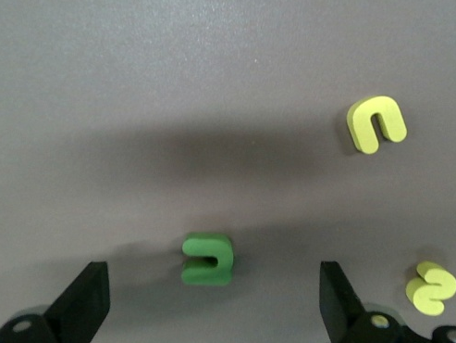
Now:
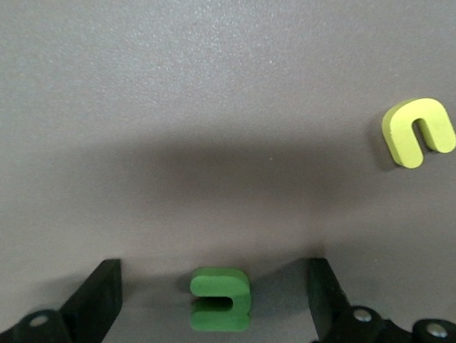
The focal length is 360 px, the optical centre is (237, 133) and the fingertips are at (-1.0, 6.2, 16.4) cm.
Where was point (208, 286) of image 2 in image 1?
[197, 247]
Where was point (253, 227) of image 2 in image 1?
[237, 200]
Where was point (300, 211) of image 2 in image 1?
[277, 188]
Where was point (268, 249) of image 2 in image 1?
[249, 218]
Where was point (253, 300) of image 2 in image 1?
[235, 259]
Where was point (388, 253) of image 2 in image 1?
[348, 224]
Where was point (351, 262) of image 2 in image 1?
[318, 231]
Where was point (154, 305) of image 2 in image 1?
[150, 263]
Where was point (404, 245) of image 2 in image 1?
[361, 217]
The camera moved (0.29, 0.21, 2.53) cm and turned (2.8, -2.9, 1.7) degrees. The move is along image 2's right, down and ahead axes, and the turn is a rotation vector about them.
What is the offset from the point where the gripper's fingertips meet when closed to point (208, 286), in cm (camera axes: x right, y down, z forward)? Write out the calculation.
Same point in image 1: (197, 247)
Lens distortion: small
Without the rotation = (197, 247) rotated by (-2.8, 2.9, -1.7) degrees = (219, 267)
Disparity in y = 267 - 286 = -19 px
Pixels from centre = 267 - 133 = 134 px
Depth = (focal length * move down - pixels from centre * move ahead) / disparity = (360 * 0.21 - 134 * 2.53) / (-19) = (75.6 - 339.02) / (-19) = -263.42 / (-19) = 13.9 cm
Right of the camera = (x - centre x) * depth / focal length = (208 - 237) * 13.9 / 360 = -1.1 cm
Down from the camera = (y - centre y) * depth / focal length = (286 - 133) * 13.9 / 360 = 5.9 cm
Offset = (right, down, depth) - fingertips = (-1.1, 5.9, 13.9) - (-1.0, 6.2, 16.4) = (-0.1, -0.3, -2.5) cm
Is that point where the fingertips would close? maybe
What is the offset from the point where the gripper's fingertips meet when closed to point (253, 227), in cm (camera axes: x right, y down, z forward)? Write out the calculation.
Same point in image 1: (237, 200)
Lens distortion: small
Without the rotation = (237, 200) rotated by (-2.8, 2.9, -1.7) degrees = (258, 218)
Disparity in y = 218 - 227 = -9 px, too small to triangulate
Depth ≈ 14.5 cm
Right of the camera = (x - centre x) * depth / focal length = (253 - 237) * 14.5 / 360 = 0.6 cm
Down from the camera = (y - centre y) * depth / focal length = (227 - 133) * 14.5 / 360 = 3.8 cm
Offset = (right, down, depth) - fingertips = (0.6, 3.8, 14.5) - (-1.0, 6.2, 16.4) = (1.6, -2.4, -1.9) cm
Is that point where the fingertips would close? no
